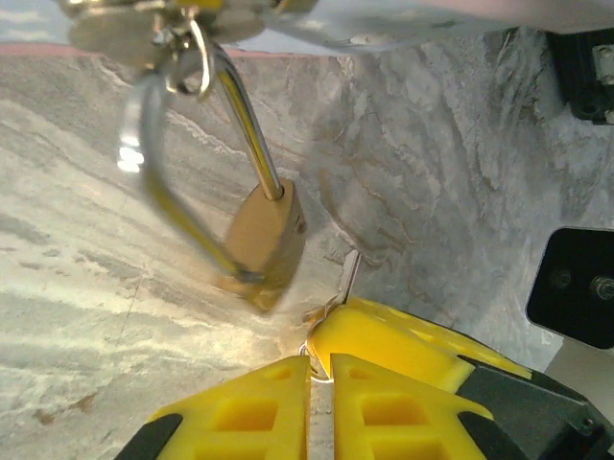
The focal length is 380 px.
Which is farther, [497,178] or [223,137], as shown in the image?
[497,178]

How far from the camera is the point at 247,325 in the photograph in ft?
0.379

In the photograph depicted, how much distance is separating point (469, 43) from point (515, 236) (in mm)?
141

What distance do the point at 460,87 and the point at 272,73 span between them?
10.6cm

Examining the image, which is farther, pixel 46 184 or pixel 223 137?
pixel 223 137

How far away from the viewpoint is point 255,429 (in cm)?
6.8

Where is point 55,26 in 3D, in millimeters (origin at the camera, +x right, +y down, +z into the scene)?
(-46, -37, 68)

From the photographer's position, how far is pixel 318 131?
0.118 meters

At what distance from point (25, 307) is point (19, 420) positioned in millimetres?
25

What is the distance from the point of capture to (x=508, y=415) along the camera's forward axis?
0.089 metres

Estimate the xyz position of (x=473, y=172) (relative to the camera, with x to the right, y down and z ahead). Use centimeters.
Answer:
(8.8, -3.0, 19.5)

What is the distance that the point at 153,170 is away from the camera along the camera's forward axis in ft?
0.275

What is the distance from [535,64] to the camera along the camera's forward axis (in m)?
0.218

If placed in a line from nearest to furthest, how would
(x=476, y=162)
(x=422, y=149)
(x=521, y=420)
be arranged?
1. (x=521, y=420)
2. (x=422, y=149)
3. (x=476, y=162)

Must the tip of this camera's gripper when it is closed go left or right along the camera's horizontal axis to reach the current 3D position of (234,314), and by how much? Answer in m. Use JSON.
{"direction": "left", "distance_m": 0.023}

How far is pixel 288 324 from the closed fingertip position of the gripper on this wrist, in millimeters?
35

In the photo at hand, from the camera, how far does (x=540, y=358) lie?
0.354 meters

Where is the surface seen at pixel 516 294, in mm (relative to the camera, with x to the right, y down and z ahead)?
(159, 49, 281)

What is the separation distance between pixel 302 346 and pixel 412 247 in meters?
0.069

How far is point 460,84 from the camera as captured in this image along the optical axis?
169mm

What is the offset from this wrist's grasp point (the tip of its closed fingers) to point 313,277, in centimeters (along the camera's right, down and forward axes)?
(0.1, -1.8, 3.8)

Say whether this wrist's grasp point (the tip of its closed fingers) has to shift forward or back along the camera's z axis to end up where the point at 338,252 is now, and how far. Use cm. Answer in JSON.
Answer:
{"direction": "forward", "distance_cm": 4.4}

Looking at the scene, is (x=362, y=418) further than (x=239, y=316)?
No

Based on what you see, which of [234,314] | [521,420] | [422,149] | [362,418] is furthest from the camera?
[422,149]

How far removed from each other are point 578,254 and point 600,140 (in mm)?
249

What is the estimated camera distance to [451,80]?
0.163 m

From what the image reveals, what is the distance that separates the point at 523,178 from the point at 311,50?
0.193 meters
